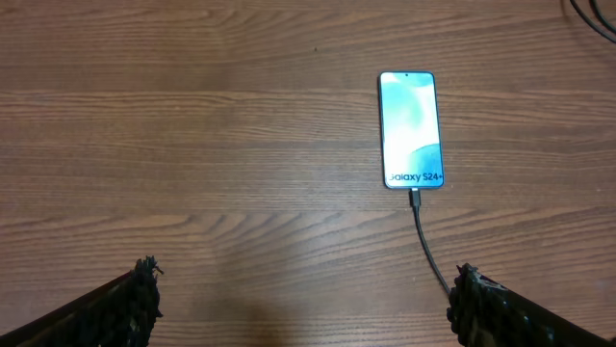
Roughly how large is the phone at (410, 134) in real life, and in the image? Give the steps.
Real span ≈ 15.7 cm
Opposite edges: (407, 71), (414, 187)
Apparent span = √((414 − 407)² + (187 − 71)²) = 116 px
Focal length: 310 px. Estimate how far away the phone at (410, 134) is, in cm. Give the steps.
Depth = focal length × real span / apparent span = 310 × 15.7 / 116 = 42.0 cm
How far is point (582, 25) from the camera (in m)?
0.455
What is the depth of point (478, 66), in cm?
43.4
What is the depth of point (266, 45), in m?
0.427
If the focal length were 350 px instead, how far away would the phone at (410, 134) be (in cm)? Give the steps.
Depth = focal length × real span / apparent span = 350 × 15.7 / 116 = 47.4 cm
